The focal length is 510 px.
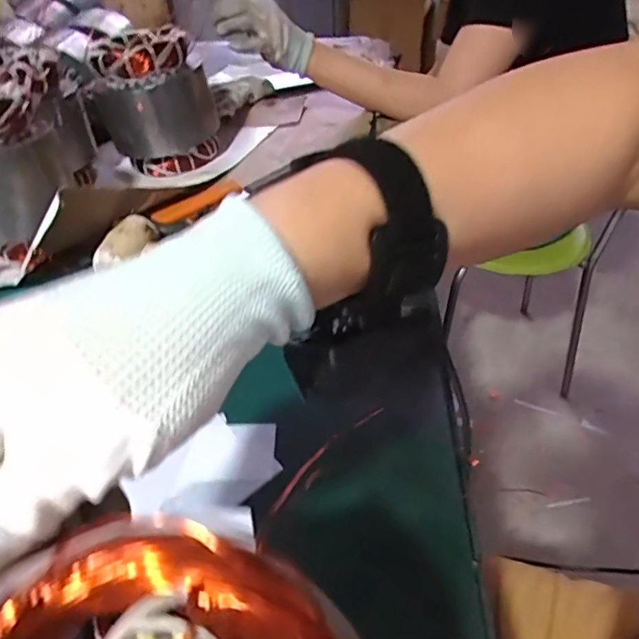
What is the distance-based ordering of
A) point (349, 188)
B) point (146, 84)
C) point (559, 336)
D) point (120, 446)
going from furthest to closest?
1. point (559, 336)
2. point (146, 84)
3. point (349, 188)
4. point (120, 446)

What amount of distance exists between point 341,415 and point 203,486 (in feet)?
0.351

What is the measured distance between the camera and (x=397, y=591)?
298 mm

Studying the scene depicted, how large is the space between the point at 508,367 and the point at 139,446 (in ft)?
5.512

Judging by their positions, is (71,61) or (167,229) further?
(71,61)

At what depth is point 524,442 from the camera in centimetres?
120.1

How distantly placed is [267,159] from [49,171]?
12.78 inches

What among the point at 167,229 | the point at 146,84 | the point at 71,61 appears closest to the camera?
the point at 167,229

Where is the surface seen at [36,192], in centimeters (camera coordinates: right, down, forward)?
(-29.9, -13.4, 53.4)

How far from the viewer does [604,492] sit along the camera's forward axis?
1118 millimetres

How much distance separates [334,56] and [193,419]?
741 millimetres

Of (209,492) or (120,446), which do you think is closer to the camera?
(120,446)

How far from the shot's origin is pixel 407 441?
353 millimetres

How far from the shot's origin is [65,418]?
0.138 metres

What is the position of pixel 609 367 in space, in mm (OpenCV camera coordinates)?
(852, 140, 1490)

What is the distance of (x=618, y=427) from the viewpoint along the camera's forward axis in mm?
1278

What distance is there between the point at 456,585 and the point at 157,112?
0.625 metres

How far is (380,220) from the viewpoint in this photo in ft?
0.590

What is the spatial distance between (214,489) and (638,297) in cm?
137.9

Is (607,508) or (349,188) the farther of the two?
(607,508)

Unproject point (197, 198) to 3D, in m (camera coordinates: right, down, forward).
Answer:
(-0.160, -0.158, 0.665)

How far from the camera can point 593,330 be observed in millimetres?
1455

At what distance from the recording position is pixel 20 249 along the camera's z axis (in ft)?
1.803
